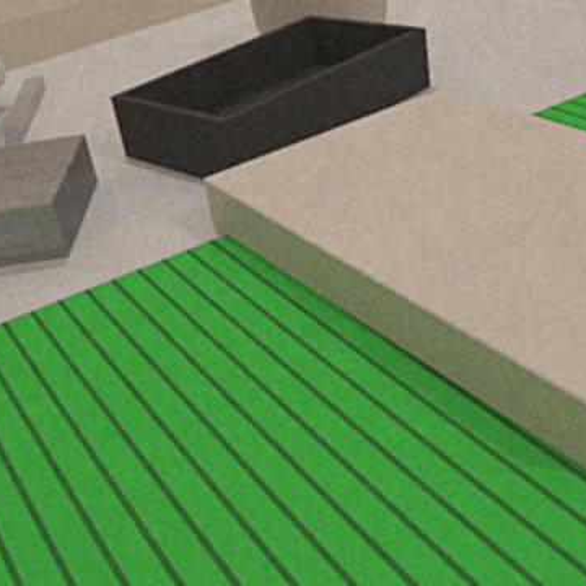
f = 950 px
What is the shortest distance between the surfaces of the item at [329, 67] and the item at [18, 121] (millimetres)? 98
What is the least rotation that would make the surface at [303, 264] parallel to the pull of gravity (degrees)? 0
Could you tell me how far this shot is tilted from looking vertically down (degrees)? 60
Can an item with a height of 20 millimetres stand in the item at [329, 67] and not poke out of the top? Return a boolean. true
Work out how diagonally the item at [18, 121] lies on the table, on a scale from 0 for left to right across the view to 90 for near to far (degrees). 85
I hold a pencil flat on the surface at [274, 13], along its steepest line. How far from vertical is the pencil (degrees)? 3
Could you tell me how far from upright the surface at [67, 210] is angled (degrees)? 0
